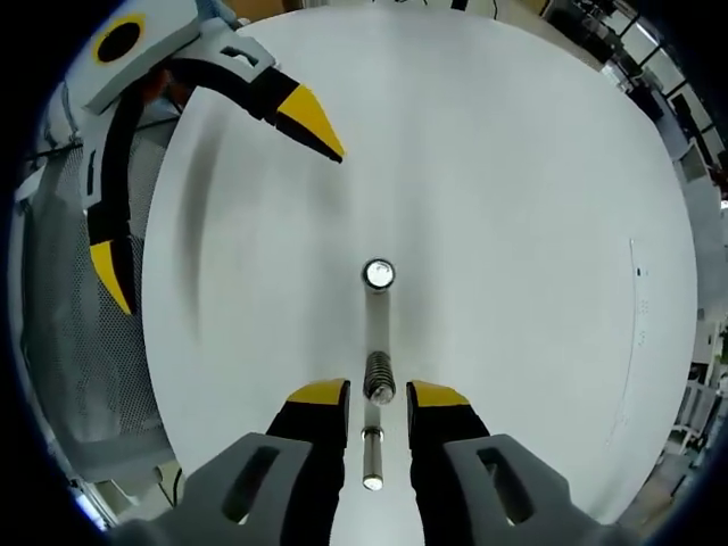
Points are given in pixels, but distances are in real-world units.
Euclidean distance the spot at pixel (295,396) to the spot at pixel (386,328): 8.6 cm
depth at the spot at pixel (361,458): 15.2 cm
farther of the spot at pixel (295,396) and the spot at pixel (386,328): the spot at pixel (386,328)
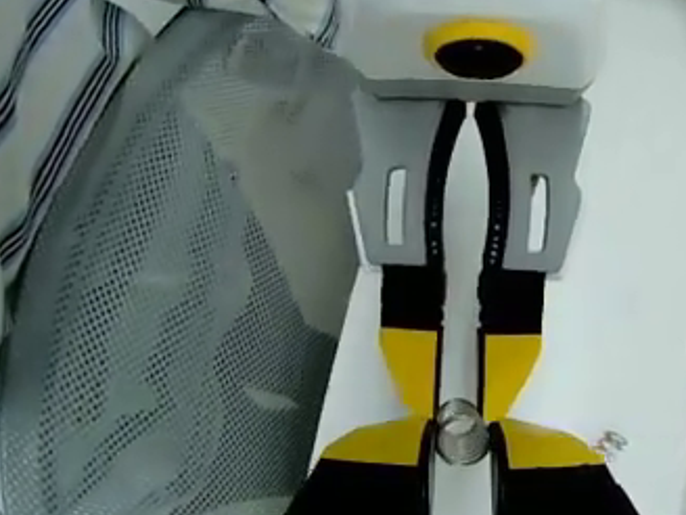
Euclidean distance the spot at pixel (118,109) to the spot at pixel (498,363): 23.0 cm
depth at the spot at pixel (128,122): 22.6 cm
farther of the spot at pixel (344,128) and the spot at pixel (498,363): the spot at pixel (344,128)
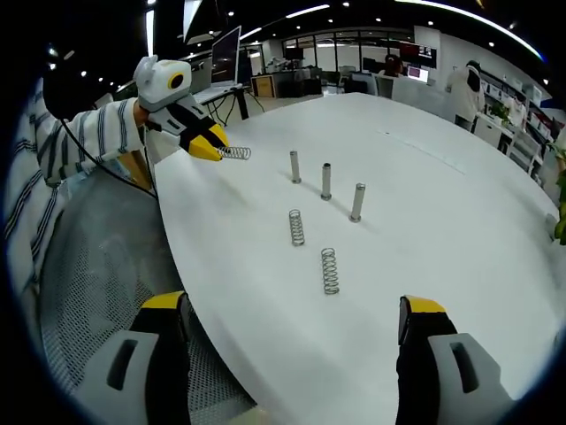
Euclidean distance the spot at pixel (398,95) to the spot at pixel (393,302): 128.9 cm
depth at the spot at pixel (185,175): 40.3 cm
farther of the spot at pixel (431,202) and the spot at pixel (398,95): the spot at pixel (398,95)
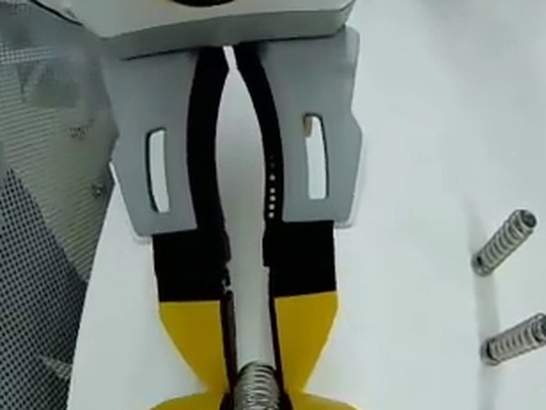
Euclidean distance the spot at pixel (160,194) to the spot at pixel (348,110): 6.5 cm
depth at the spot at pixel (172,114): 11.3 cm
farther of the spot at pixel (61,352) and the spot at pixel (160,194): the spot at pixel (61,352)
